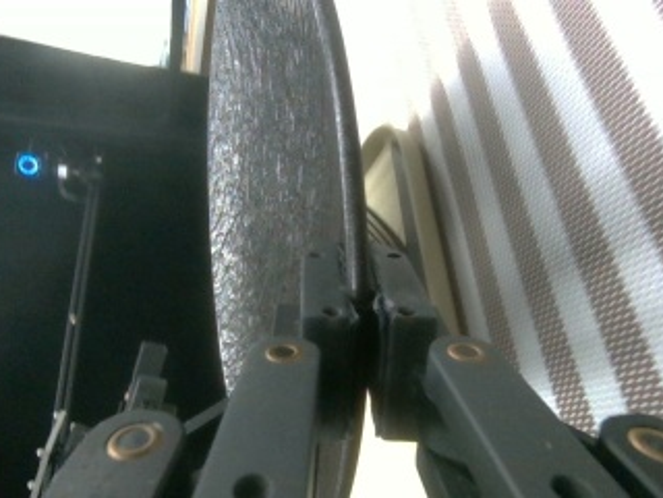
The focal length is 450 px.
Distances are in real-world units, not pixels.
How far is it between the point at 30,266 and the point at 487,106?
1.671 m

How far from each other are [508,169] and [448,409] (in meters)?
0.127

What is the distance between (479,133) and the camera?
0.185m

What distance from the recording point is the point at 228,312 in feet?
0.762

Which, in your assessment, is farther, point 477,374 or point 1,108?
point 1,108

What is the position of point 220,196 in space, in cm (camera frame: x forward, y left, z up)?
(24.2, 6.0, 2.9)

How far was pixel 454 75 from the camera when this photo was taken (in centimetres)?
20.3

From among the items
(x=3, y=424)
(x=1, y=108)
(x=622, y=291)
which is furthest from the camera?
(x=1, y=108)

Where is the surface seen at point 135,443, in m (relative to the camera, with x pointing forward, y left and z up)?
(0.056, 0.025, -0.025)

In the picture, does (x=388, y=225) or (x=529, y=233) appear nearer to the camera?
(x=529, y=233)

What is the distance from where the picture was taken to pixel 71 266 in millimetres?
1501

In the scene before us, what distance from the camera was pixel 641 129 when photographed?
123mm

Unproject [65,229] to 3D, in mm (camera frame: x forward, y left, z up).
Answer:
(1542, 942, 69)

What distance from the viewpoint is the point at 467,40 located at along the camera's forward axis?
19.6cm

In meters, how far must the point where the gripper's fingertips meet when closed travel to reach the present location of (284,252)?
0.069

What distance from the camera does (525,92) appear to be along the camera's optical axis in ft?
0.533

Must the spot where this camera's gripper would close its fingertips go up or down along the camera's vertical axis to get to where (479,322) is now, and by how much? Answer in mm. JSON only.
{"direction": "down", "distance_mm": 22}

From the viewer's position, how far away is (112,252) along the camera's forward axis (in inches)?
59.69

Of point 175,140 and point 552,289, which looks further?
point 175,140

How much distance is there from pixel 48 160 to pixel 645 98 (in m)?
1.819

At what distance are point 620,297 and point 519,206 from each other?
48mm

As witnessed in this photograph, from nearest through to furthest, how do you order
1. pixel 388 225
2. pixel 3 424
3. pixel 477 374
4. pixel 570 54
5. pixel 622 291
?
pixel 477 374
pixel 622 291
pixel 570 54
pixel 388 225
pixel 3 424

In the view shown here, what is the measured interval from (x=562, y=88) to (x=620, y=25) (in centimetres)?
2.2

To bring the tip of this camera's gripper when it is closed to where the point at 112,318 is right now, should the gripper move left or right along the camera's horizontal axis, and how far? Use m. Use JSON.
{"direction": "left", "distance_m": 0.713}

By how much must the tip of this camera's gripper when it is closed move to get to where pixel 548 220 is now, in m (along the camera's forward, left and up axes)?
(0.037, -0.067, 0.016)

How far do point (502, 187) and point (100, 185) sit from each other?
1.698 meters

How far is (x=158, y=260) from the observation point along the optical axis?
154.7cm
